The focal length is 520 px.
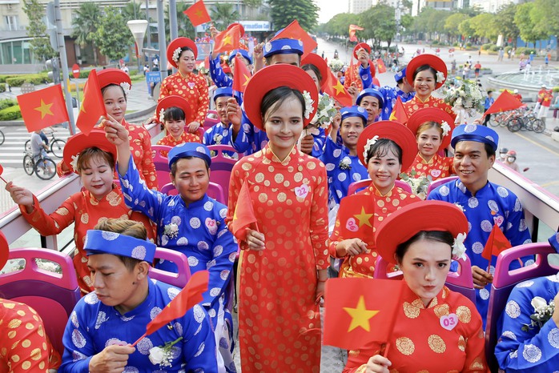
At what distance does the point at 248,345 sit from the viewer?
9.59ft

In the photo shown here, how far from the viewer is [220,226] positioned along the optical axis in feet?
10.4

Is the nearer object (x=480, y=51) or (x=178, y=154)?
(x=178, y=154)

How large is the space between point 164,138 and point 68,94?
572cm

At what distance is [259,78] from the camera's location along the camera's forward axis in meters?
2.72

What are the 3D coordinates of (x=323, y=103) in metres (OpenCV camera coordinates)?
(0.33, -0.63, 3.91)

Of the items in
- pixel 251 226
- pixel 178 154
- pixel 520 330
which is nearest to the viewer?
pixel 520 330

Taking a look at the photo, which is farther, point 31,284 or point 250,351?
point 250,351

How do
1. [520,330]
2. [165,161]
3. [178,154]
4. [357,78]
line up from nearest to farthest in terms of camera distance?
[520,330] → [178,154] → [165,161] → [357,78]

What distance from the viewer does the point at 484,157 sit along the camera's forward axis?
3150 millimetres

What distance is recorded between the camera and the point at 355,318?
182cm

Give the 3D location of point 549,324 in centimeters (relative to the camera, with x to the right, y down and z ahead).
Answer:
(103, 53, 197)

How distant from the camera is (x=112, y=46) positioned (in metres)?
39.1

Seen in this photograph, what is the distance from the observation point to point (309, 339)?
291 centimetres

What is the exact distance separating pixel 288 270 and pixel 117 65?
41.2 meters

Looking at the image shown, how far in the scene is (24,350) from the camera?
2.04m

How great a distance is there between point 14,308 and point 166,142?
331cm

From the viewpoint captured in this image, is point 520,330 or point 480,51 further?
point 480,51

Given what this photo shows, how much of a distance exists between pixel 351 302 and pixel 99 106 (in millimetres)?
1838

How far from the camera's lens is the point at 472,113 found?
554cm

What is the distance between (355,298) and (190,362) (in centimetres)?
85

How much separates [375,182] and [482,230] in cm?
70

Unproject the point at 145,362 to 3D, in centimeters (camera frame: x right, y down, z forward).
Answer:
(-56, 74, 218)
